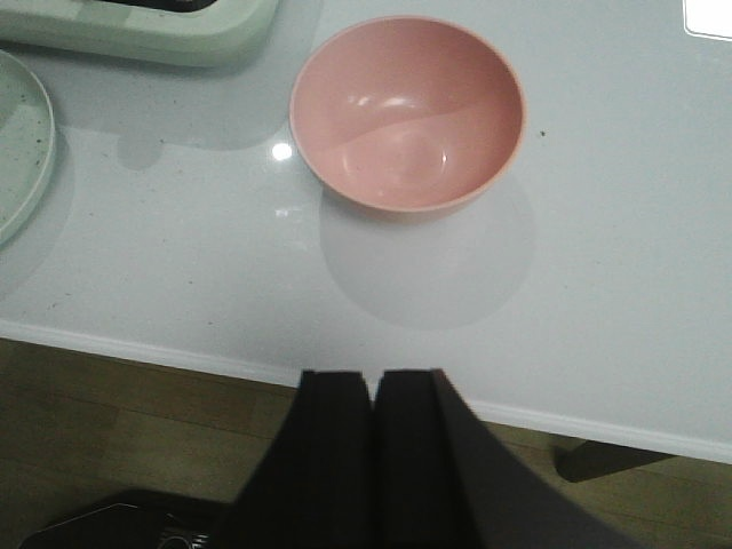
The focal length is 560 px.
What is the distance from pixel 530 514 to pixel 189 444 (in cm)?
112.7

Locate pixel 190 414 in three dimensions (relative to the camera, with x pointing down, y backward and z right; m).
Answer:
(0.300, -1.110, -0.337)

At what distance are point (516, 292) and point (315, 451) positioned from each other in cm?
27.5

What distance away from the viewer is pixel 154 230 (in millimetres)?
358

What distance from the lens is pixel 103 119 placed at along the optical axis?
0.390 m

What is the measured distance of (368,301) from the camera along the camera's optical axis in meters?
0.338

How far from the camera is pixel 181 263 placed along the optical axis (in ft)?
1.144

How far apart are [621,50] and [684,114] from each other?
65 mm

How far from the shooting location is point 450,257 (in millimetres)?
348

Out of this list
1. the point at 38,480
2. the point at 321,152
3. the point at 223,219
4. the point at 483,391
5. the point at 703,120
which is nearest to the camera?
the point at 483,391

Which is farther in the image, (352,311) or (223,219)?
(223,219)

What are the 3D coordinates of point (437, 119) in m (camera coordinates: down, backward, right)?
(-0.093, -0.370, 0.049)

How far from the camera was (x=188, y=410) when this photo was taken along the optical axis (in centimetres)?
111.2

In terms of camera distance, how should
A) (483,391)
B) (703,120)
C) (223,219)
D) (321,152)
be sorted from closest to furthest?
(483,391)
(321,152)
(223,219)
(703,120)

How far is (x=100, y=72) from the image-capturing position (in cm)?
40.5

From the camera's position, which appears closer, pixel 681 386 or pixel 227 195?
pixel 681 386

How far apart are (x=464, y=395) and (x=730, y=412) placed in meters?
0.144

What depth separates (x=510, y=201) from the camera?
36.2 cm

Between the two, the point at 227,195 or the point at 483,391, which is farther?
the point at 227,195

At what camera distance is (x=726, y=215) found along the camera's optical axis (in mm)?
357

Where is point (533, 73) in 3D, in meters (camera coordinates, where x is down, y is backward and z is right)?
(-0.133, -0.402, 0.121)

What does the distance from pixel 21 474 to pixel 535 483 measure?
1.259 metres

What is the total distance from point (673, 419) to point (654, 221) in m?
0.121
